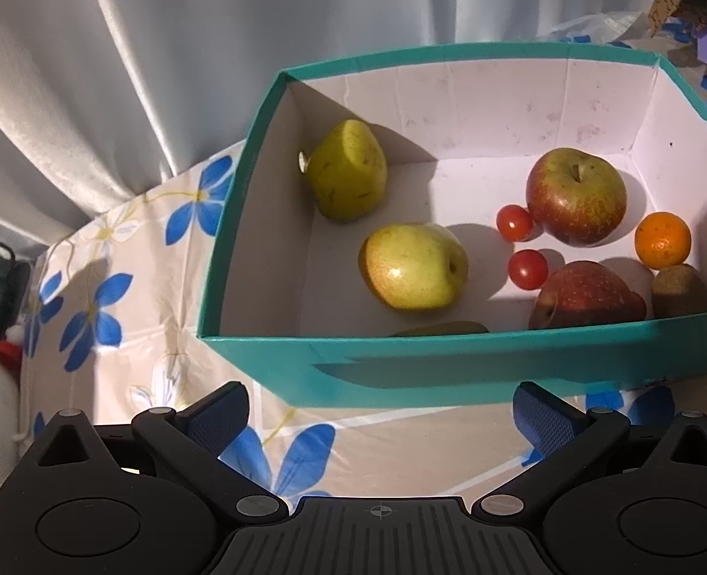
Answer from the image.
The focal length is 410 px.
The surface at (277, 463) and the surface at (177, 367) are 0.108 m apart.
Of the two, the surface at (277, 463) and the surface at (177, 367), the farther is the surface at (177, 367).
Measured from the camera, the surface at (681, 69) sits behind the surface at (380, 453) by 0.116 m.
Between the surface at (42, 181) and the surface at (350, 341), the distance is 0.422 m.
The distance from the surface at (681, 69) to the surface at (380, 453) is 0.558 m.
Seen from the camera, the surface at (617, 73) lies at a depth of 0.232 m.
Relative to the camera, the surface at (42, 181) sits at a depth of 0.353 m.
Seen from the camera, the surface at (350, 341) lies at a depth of 0.149 m.
